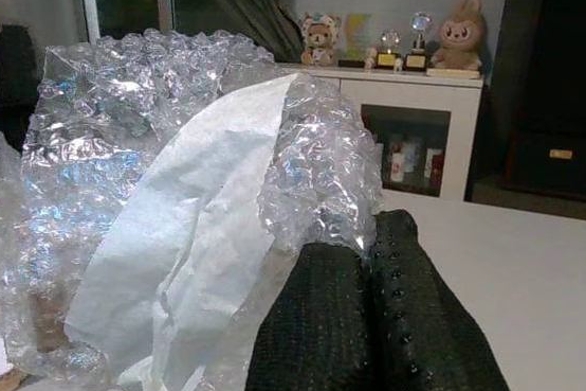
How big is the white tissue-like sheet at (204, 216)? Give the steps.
Actual size ~ 9.8 cm
Edge pixels: (111, 377), (285, 76)
Size in the image = sqrt((285 - 111)**2 + (377 - 76)**2) = 348 px
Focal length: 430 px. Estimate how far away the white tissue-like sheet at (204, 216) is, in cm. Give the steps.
Depth = focal length * actual size / size in the image = 430 * 9.8 / 348 = 12.1 cm
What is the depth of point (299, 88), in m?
0.120
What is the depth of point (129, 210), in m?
0.112
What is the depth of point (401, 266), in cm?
7.4
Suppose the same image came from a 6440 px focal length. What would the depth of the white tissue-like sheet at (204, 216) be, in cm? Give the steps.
Depth = focal length * actual size / size in the image = 6440 * 9.8 / 348 = 181.4 cm
